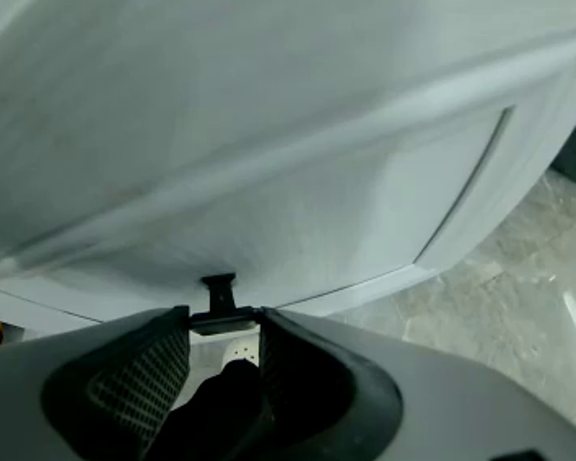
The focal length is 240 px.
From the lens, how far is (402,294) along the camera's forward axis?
582mm

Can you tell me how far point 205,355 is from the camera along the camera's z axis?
569mm

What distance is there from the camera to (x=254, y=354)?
49.8 cm

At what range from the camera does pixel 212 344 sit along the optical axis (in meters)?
0.58

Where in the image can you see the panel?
(249, 44)

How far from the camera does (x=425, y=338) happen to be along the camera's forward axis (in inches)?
20.95

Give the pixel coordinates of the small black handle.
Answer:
[218,294]

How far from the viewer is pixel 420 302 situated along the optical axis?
565 millimetres
